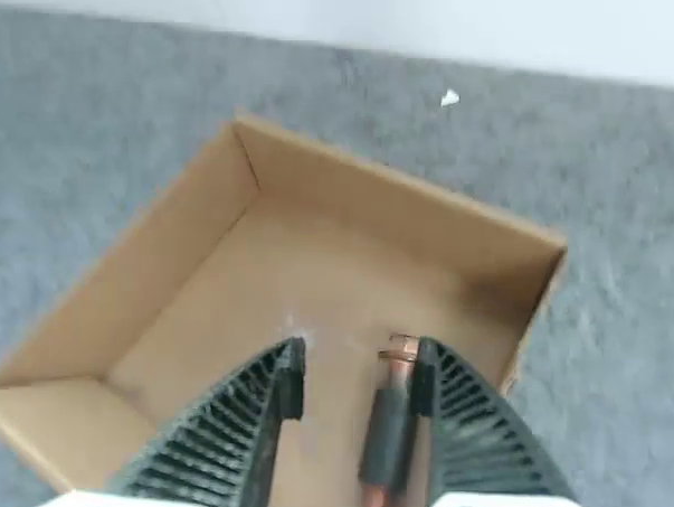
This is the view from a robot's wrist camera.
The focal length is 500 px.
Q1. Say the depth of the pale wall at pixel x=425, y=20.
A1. 11.4 in

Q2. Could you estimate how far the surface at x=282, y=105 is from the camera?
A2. 11.9 in

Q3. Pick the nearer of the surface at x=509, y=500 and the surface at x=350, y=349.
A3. the surface at x=509, y=500

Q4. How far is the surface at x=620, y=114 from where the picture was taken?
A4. 10.1 in

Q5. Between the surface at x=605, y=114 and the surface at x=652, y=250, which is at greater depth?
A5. the surface at x=605, y=114

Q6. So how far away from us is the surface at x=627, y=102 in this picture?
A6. 10.3 in

